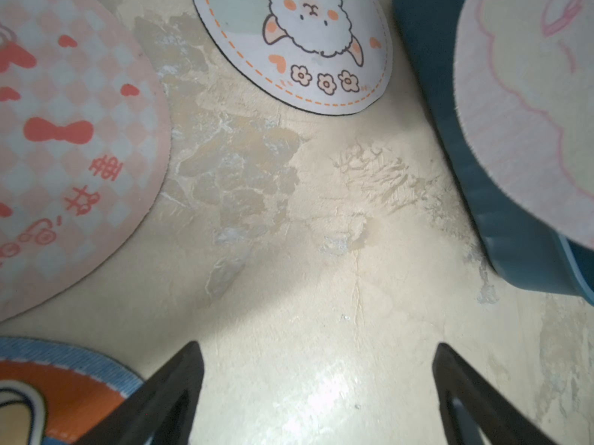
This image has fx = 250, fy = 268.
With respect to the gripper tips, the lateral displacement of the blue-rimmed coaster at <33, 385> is 11.8 cm to the left.
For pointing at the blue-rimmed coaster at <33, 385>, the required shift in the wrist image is down.
